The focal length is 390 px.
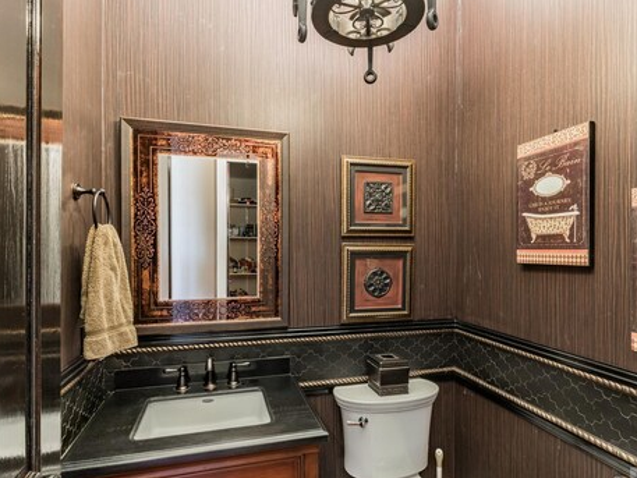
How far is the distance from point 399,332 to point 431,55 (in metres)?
1.38

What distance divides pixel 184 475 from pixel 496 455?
4.29 ft

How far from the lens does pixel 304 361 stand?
176 cm

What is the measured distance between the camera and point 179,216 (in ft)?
5.36

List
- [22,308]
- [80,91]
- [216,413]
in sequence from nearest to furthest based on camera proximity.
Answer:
[22,308] → [80,91] → [216,413]

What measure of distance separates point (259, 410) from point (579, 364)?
116 cm

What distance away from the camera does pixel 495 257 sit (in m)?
1.72

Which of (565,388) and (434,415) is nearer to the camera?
(565,388)

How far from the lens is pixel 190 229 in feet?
5.40

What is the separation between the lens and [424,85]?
1935mm

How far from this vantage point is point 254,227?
1.71 metres

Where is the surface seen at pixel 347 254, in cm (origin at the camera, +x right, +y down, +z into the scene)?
(14, 7, 181)

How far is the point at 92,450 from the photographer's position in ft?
3.78

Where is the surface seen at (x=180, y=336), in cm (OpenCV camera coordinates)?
(-58, 41, 163)

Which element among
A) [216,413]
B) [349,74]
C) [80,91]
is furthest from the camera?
[349,74]

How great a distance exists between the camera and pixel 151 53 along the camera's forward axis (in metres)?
1.62

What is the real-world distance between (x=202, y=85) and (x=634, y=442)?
1980 mm

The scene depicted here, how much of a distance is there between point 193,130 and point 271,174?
0.37 meters

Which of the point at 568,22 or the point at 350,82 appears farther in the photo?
the point at 350,82

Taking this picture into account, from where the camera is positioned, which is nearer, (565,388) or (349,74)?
(565,388)

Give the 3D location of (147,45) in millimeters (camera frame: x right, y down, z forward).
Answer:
(-694, -782, 1622)

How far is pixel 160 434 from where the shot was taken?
1.41m

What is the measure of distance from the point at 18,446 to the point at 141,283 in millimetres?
1055
